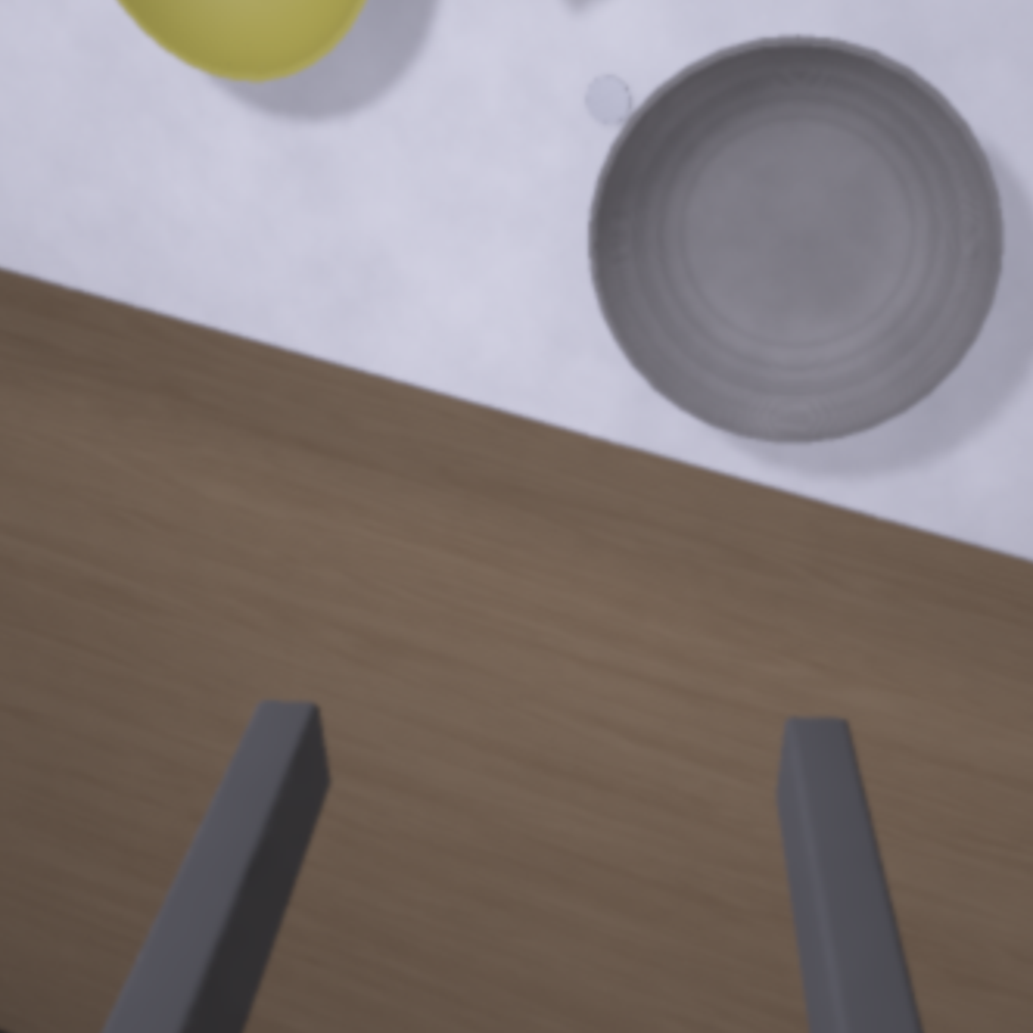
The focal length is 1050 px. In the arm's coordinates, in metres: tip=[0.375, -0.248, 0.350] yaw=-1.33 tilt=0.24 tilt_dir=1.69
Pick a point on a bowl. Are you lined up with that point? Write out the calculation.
Bowl: pixel (794, 238)
Where the gripper would land: (802, 218)
Error right in the image: about -0.003 m
Error up in the image: about -0.008 m
Image right, in the arm's axes = (cos(yaw), sin(yaw)) = (cos(-1.33), sin(-1.33)) = (0.238, -0.971)
Image up, in the arm's axes = (-sin(yaw), cos(yaw)) = (0.971, 0.238)
Move = error right * image right + error up * image up = -0.003 * (0.238, -0.971) + (-0.008) * (0.971, 0.238) = (-0.008, 0.001) m
Target = tip + move = (0.375, -0.248) + (-0.008, 0.001) = (0.367, -0.247) m
Length of the move = sqrt((-0.008)^2 + 0.001^2) = 0.008 m
Lined up (within 0.02 m)? 0.008 < 0.02, so yes
